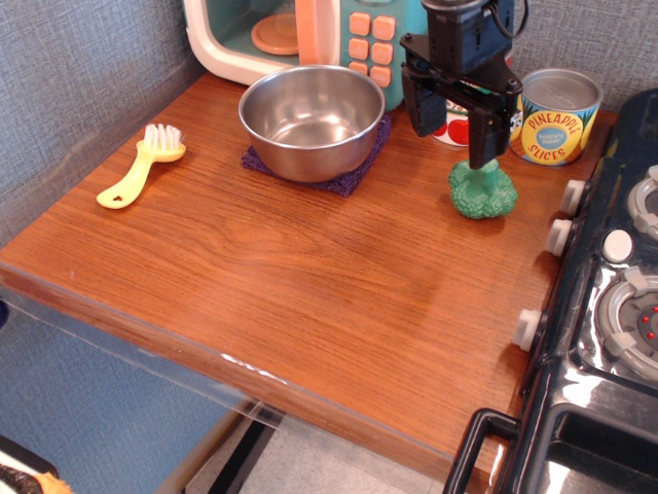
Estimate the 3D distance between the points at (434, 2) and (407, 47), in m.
0.064
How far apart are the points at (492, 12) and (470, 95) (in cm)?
5.0
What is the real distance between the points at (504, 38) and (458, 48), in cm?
3.8
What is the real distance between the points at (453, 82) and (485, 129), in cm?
4.6
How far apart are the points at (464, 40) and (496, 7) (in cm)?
2.7
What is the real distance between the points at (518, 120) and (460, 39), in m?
0.060
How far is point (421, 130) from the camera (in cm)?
44.8
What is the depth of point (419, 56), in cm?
40.7
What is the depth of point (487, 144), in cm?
39.0
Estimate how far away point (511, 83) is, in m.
0.365
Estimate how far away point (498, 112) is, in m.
0.378
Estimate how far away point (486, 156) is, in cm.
40.0
